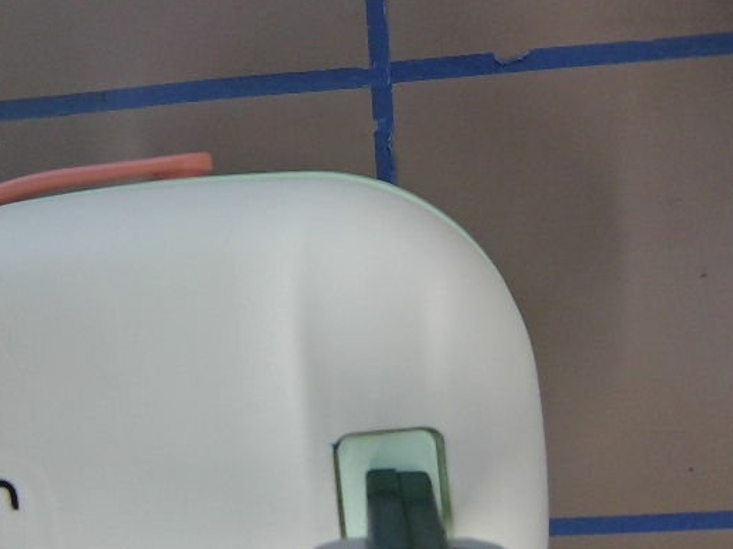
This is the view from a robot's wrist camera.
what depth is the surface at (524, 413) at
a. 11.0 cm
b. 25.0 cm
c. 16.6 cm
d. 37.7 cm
c
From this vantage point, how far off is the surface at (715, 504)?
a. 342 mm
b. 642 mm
a
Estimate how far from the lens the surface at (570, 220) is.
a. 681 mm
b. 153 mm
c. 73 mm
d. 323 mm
d
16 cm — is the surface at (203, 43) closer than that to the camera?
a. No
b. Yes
a
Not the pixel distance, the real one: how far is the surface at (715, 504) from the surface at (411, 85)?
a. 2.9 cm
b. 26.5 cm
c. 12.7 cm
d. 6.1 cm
b
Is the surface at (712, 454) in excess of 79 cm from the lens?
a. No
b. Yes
a
